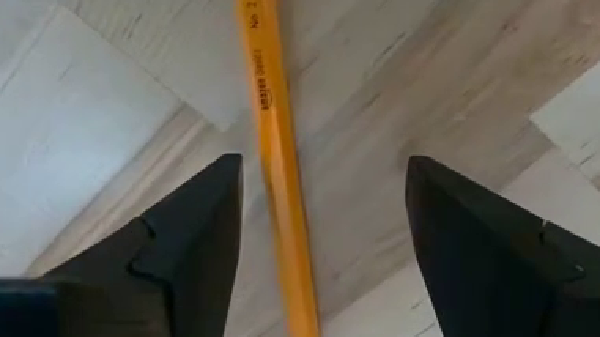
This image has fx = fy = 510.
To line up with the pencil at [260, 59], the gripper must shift left.
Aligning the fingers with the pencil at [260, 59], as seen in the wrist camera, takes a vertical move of 1.1 inches up.
